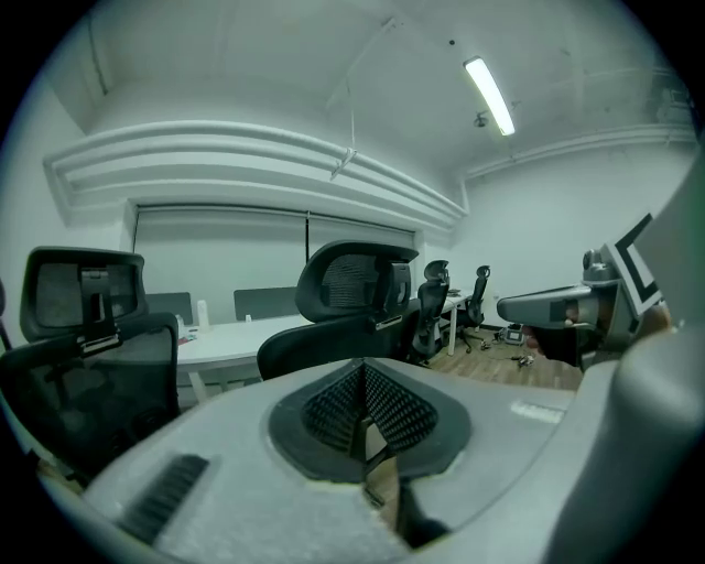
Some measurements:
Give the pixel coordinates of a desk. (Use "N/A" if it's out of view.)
(231, 336)
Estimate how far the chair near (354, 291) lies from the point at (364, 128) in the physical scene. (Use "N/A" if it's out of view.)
roughly 235.3 cm
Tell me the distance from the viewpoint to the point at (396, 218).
roughly 208.5 cm
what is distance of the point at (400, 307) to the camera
roughly 35.0 cm
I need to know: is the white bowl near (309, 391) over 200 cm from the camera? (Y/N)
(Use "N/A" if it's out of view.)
N/A
